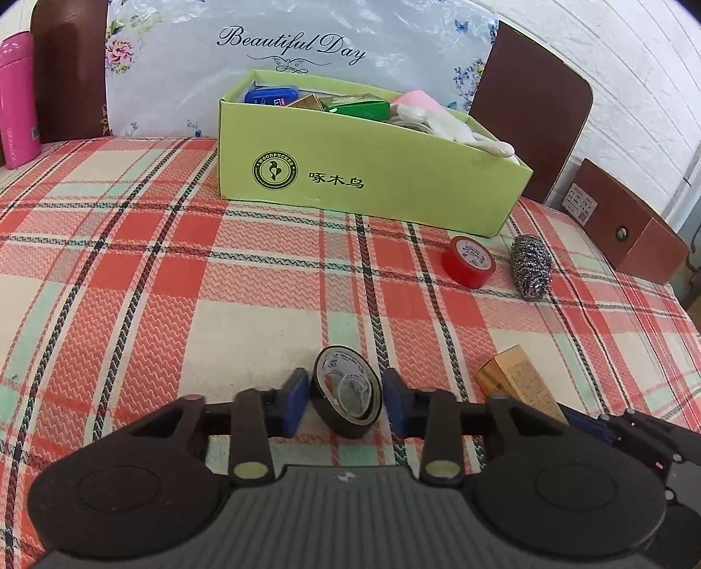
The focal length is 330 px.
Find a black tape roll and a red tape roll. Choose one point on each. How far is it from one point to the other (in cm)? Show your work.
Black tape roll: pixel (341, 370), depth ≈ 15.1 cm
Red tape roll: pixel (468, 263), depth ≈ 25.0 cm
Offset across the image ≈ 11.8 cm
Depth offset = 25.0 - 15.1 = 9.9 cm
Straight-line distance = √(offset across the image² + depth offset²) = √(11.8² + 9.9²) = 15.4 cm
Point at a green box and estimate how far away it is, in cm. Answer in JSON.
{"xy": [278, 155], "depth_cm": 23.1}
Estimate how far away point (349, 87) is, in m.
0.324
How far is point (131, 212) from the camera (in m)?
0.218
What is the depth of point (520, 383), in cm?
17.0
